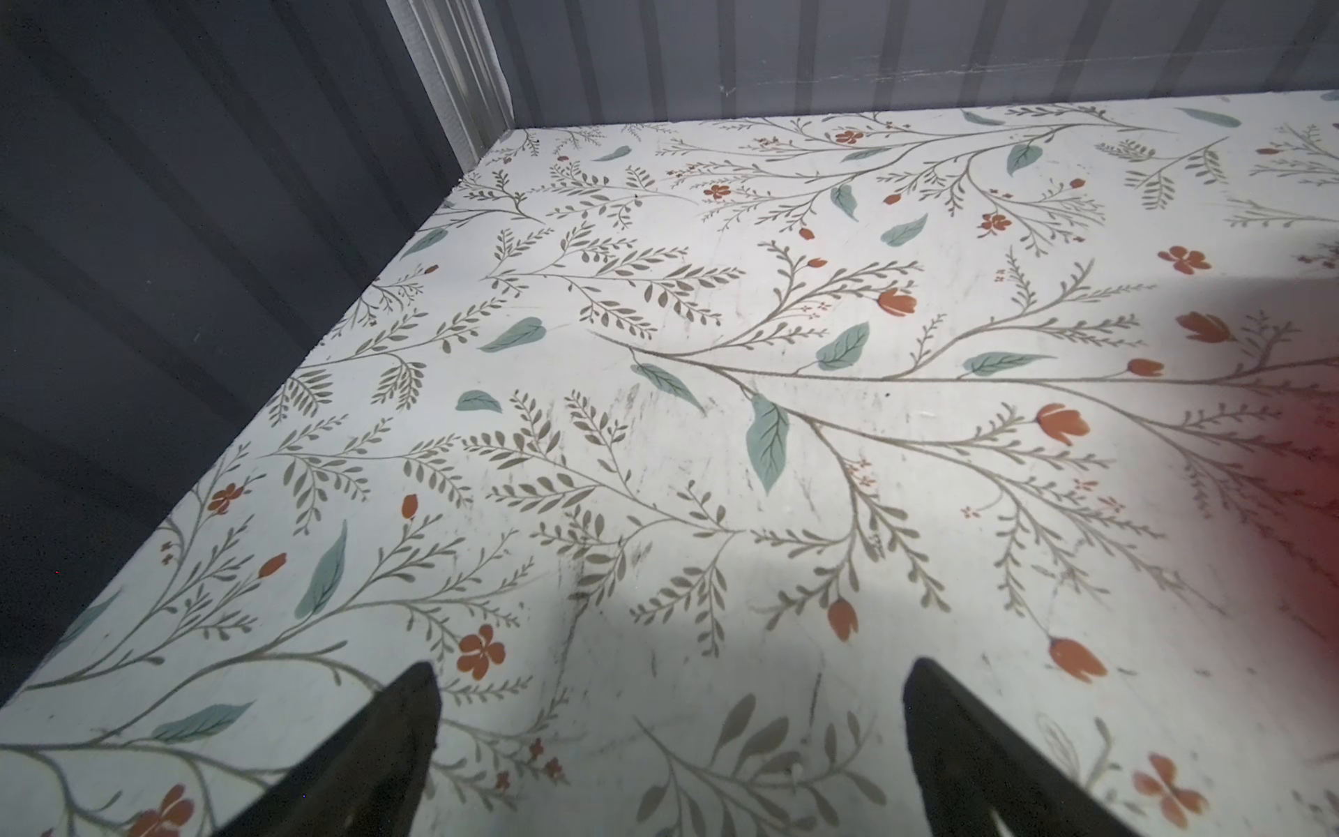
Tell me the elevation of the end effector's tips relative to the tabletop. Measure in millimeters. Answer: 39mm
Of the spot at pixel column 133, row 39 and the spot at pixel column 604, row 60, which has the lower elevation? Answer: the spot at pixel column 604, row 60
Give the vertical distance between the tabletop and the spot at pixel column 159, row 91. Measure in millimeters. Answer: 92mm
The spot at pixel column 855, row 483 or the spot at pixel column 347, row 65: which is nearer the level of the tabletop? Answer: the spot at pixel column 855, row 483
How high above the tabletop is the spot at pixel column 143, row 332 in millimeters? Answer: 29mm
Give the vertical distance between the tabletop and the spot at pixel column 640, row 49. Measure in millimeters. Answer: 28mm
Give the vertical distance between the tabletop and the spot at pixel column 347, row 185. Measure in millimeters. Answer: 18mm
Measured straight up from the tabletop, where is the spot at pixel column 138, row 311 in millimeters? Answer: 36mm
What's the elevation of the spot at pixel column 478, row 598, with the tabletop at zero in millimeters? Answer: 0mm
